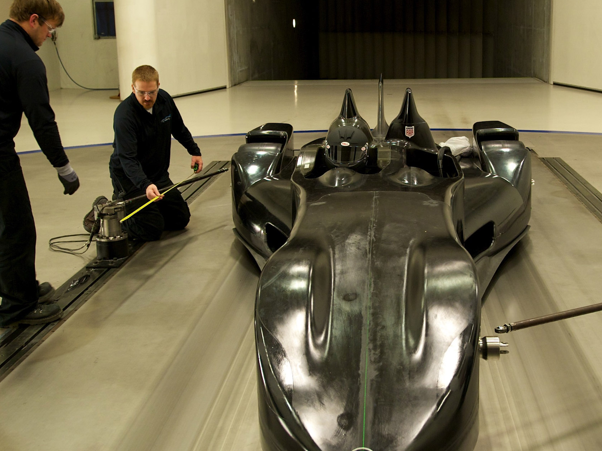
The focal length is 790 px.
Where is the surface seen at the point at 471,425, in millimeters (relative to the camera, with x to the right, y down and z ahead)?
(582, 683, 2675)

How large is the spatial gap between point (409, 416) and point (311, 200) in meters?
1.51

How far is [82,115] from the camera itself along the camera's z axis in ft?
44.0

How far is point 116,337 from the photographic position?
4394 millimetres

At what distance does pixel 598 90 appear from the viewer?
576 inches

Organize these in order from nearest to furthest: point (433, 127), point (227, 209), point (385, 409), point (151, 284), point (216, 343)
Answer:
point (385, 409) < point (216, 343) < point (151, 284) < point (227, 209) < point (433, 127)

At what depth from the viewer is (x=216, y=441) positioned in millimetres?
3334

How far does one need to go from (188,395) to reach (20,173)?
5.43 feet

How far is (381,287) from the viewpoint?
2875 millimetres

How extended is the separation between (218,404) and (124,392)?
0.47m

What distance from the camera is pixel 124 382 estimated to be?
3.86m

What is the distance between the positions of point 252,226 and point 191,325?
898 mm

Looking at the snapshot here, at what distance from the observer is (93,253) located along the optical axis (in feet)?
19.5

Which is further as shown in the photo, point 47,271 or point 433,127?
point 433,127

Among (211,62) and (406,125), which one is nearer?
(406,125)

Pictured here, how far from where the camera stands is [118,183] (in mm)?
6291

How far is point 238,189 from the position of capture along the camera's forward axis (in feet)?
18.5

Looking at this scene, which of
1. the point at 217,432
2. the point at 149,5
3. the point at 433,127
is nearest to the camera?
the point at 217,432

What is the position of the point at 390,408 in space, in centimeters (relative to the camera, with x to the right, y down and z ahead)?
(29, 59, 254)

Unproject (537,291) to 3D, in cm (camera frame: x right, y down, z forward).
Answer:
(145, 41, 481)

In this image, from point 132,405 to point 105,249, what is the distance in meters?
2.23

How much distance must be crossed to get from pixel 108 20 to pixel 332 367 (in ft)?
56.7
